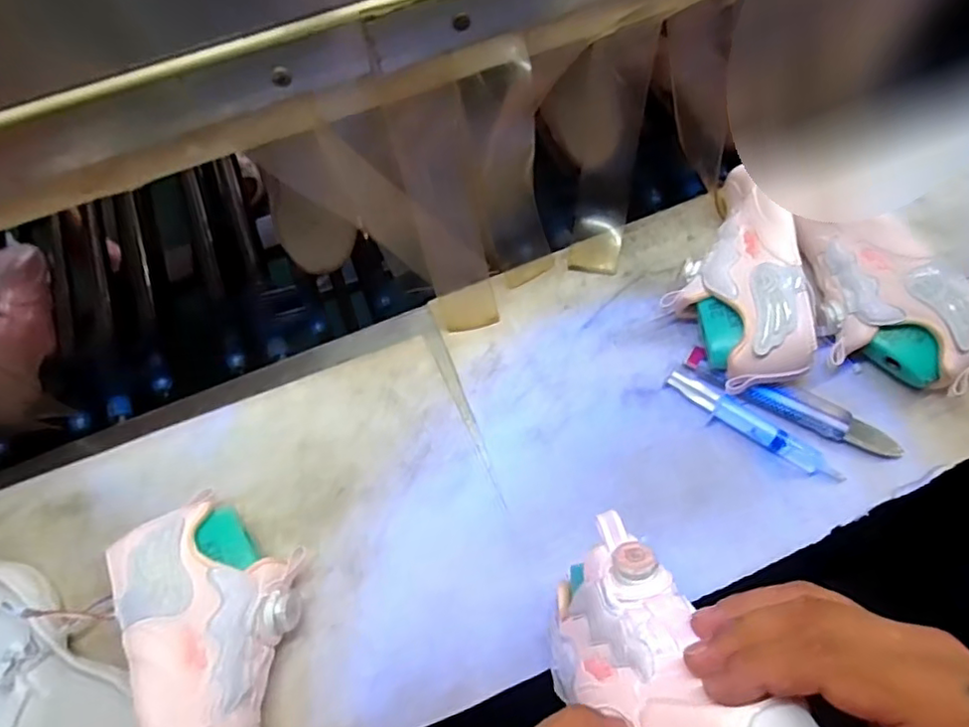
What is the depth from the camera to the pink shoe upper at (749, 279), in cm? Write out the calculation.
Edge pixels: (737, 166), (736, 393)
True span across the view ≈ 17.4 cm
Span in the image = √((737 - 736)² + (393 - 166)²) = 227 px
Focal length ≈ 620 px
Distance from the camera = focal length · true span / span in the image = 620 · 17.4 / 227 = 47.5 cm
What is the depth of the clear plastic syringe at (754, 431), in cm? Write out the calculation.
Edge pixels: (668, 374), (843, 479)
True span across the view ≈ 14.9 cm
Span in the image = √((843 - 668)² + (479 - 374)²) = 204 px
Distance from the camera = focal length · true span / span in the image = 620 · 14.9 / 204 = 45.3 cm
